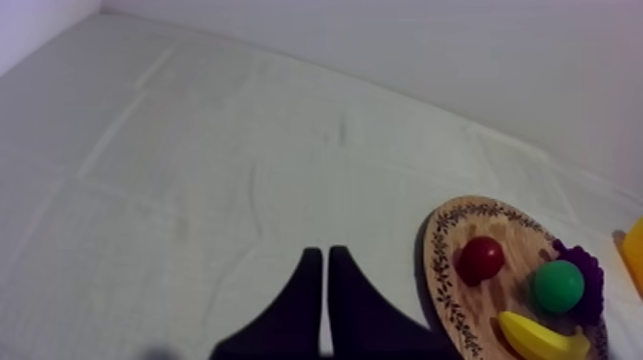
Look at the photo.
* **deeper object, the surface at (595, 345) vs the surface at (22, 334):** the surface at (595, 345)
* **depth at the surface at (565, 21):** 53.6 cm
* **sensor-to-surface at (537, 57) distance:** 60.2 cm
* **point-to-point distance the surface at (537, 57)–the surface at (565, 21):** 9.9 cm
